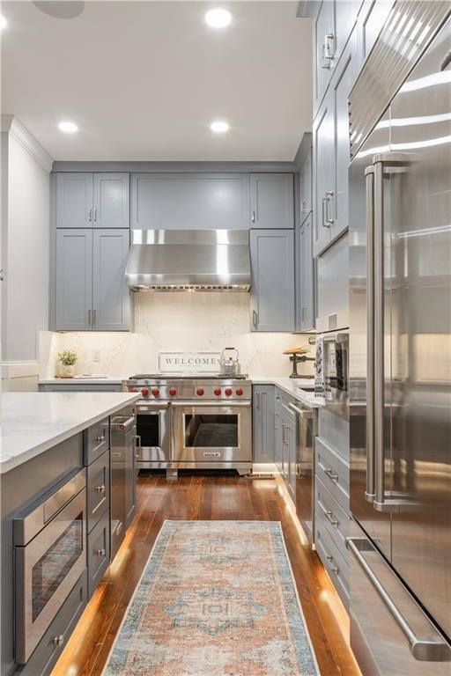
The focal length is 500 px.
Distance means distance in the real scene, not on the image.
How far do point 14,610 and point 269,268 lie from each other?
399 cm

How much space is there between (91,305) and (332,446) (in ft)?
10.6

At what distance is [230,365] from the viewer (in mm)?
4930

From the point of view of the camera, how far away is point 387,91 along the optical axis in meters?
1.30

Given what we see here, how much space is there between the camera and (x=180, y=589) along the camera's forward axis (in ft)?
8.02

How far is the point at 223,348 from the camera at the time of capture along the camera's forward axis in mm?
5207

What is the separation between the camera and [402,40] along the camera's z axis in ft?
3.89

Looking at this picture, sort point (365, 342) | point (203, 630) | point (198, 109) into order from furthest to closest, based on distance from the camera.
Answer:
point (198, 109)
point (203, 630)
point (365, 342)

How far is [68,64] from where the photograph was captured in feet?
10.8

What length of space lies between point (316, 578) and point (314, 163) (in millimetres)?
2222

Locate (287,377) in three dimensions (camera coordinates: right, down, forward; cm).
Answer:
(63, 40, 511)

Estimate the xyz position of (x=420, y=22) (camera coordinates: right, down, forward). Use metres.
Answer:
(0.41, -0.67, 1.06)

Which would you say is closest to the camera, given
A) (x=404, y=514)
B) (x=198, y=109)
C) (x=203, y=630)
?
(x=404, y=514)

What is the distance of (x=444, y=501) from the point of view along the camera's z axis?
93 cm

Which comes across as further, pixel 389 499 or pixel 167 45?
pixel 167 45

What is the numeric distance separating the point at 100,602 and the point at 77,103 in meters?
3.37

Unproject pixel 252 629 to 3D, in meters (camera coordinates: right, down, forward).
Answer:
(0.11, 1.21, 2.08)

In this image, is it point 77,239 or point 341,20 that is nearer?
point 341,20

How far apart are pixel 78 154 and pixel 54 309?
1.49 metres

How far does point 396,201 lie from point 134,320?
4238 mm

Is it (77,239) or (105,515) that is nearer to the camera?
(105,515)

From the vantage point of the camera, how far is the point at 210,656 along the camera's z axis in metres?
1.90

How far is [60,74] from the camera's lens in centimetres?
340
